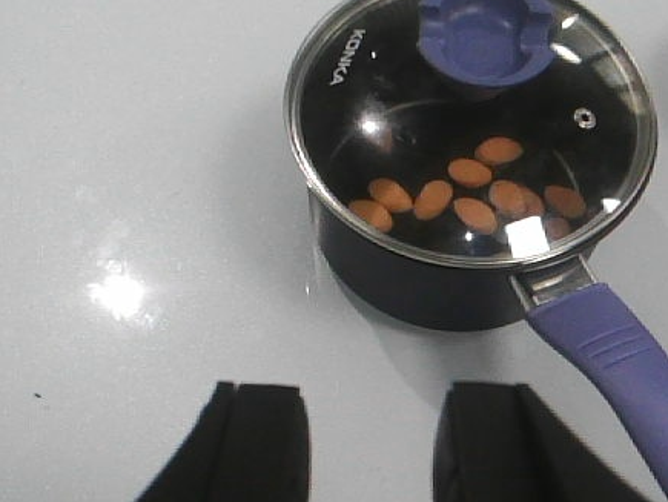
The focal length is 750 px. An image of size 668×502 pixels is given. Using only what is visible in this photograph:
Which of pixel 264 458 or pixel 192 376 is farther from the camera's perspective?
pixel 192 376

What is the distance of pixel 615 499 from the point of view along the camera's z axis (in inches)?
3.14

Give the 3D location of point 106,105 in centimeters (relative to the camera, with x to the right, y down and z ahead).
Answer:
(-13.9, -8.9, 47.2)

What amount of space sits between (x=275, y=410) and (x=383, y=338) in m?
0.29

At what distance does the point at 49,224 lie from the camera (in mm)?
431

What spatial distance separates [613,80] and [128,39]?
30.5 centimetres

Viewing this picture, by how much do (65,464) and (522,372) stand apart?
0.23m

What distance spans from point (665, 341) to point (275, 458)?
0.35 metres

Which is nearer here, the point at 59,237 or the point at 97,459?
the point at 97,459

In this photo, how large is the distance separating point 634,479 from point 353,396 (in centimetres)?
14.1

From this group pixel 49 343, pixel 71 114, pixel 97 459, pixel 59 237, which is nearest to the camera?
pixel 97 459

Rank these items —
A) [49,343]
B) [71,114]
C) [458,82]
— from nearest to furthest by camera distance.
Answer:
[458,82], [49,343], [71,114]

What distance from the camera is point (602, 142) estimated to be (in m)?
0.35

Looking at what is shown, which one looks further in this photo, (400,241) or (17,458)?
(17,458)

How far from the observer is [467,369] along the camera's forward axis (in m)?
0.38

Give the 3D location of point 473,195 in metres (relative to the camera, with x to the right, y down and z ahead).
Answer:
(0.065, -0.026, 0.348)

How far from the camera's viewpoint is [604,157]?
344 mm

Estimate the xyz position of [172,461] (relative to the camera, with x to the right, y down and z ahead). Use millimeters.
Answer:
(-20, 26, 95)

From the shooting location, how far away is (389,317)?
398 millimetres

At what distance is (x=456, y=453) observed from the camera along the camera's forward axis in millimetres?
94

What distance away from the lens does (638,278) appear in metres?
0.41

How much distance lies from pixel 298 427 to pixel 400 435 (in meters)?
0.28

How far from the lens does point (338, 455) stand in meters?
0.37
